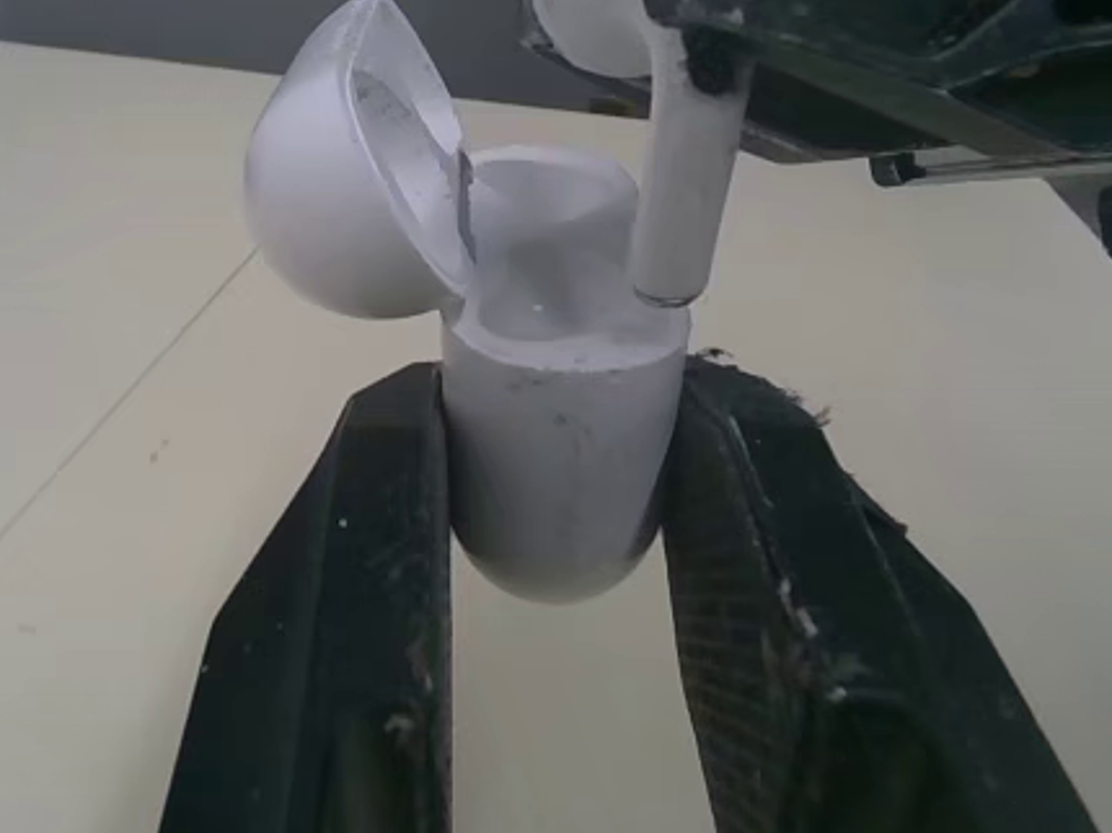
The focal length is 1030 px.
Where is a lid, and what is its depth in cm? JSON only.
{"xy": [358, 174], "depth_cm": 7.4}
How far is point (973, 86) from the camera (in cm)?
6.2
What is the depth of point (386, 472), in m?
0.074
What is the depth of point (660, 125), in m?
0.070
